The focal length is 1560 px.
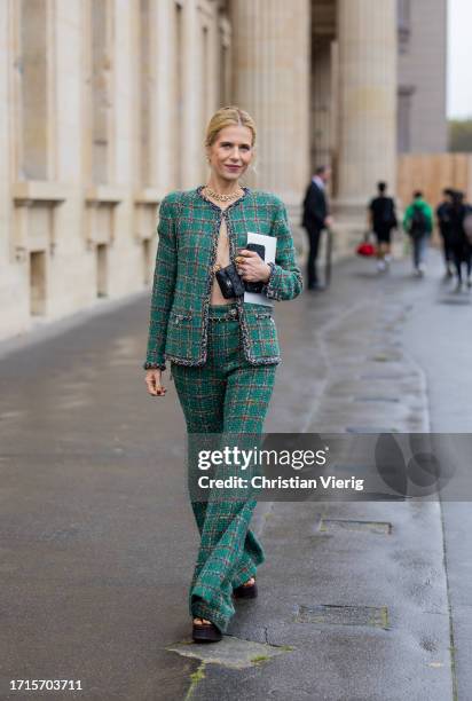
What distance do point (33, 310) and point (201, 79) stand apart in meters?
14.4

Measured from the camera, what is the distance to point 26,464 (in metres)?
8.45

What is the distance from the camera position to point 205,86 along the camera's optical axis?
3098cm

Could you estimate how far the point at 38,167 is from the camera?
17.0 meters

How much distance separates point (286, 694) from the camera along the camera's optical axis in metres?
4.64

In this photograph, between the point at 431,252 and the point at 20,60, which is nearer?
the point at 20,60

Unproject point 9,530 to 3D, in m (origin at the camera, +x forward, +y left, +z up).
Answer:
(6.80, 0.99, -0.79)

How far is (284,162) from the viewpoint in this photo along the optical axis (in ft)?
107

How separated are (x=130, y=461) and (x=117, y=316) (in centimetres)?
979

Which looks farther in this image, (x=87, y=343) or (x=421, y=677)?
(x=87, y=343)

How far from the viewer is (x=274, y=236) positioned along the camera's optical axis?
551 cm

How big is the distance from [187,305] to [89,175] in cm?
1402

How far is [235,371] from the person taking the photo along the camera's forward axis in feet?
17.8

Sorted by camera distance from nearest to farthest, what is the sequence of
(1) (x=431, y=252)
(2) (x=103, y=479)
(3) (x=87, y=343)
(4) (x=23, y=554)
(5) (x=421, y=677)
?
(5) (x=421, y=677)
(4) (x=23, y=554)
(2) (x=103, y=479)
(3) (x=87, y=343)
(1) (x=431, y=252)

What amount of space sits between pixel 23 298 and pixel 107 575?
1009 cm

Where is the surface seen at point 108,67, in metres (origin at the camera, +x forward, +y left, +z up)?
(20.19, 1.66, 3.68)

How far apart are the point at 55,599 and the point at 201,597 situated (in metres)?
0.79

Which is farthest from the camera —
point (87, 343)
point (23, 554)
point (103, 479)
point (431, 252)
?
point (431, 252)

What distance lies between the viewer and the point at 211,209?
214 inches

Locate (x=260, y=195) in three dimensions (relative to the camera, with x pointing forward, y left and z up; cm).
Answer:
(550, -9, 55)

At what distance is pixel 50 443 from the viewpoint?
9125mm

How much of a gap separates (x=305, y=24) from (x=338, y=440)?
2660cm

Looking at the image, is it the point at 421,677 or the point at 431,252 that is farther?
the point at 431,252
